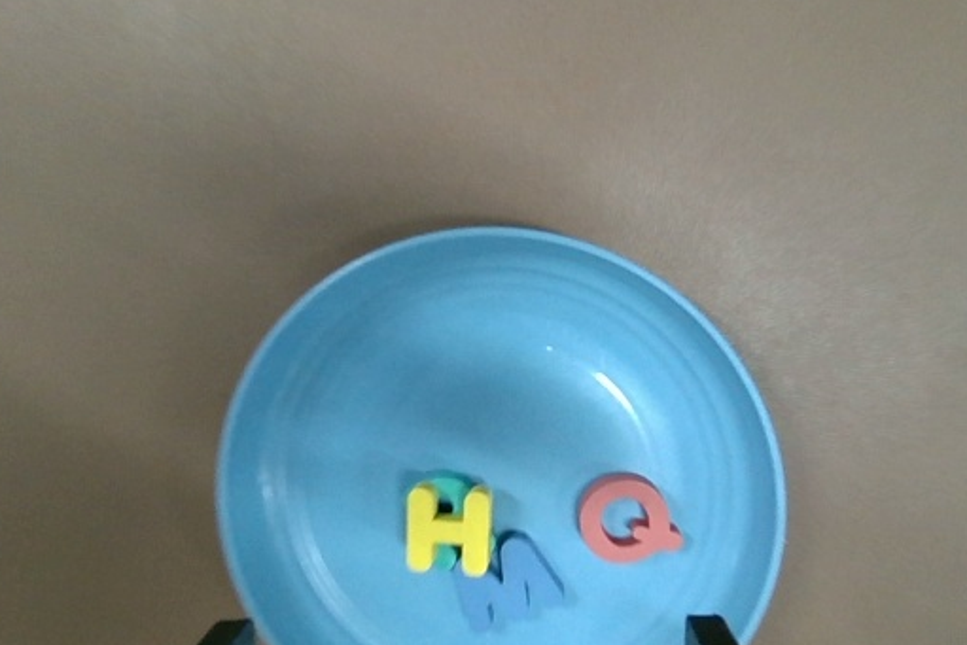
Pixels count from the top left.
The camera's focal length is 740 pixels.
Tool tip moves 8 centimeters along its heading. Still short of the blue plate @ column 513, row 358 afterwards? (Y/N)
=> Y.
Give the up/down error between the gripper's forward axis and the blue plate @ column 513, row 358, measured in the wrist camera view. Round it.
=> 5 centimeters up.
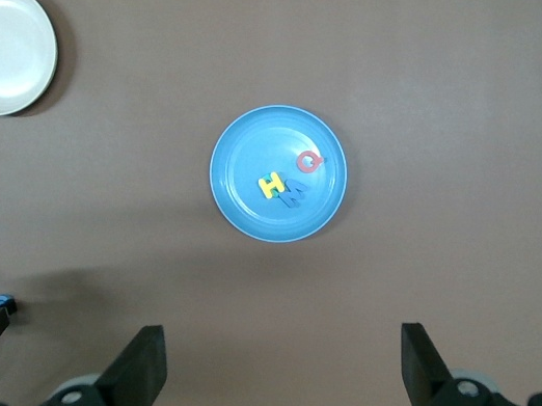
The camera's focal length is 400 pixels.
Tool tip moves 23 centimeters along its heading. Still short of the blue plate @ column 279, row 168 afterwards? (Y/N)
=> Y.
Give the up/down error between the gripper's forward axis and the blue plate @ column 279, row 168, measured in the wrist camera view. Round it.
=> 3 centimeters up.
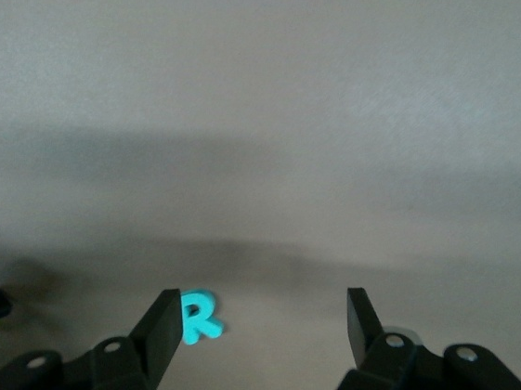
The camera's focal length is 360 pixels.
Tool tip moves 20 centimeters along its heading. Still short of the small blue foam letter @ column 198, row 320 afterwards? (Y/N)
=> N.
Give the up/down error between the gripper's forward axis and the small blue foam letter @ column 198, row 320, measured in the wrist camera view. Round it.
=> 5 centimeters down.
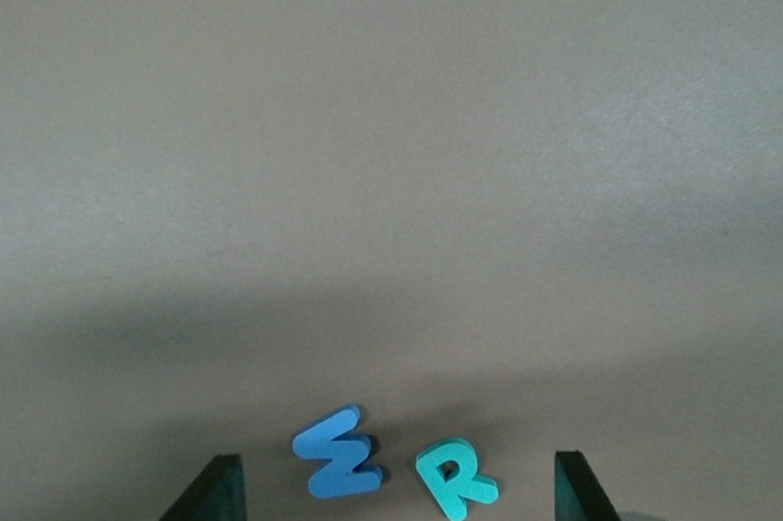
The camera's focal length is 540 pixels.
Tool tip moves 16 centimeters along its heading. Still short of the small blue foam letter @ column 458, row 485 afterwards? (Y/N)
=> N.
Give the up/down error between the gripper's forward axis and the small blue foam letter @ column 458, row 485, measured in the wrist camera view. Round it.
=> 5 centimeters down.
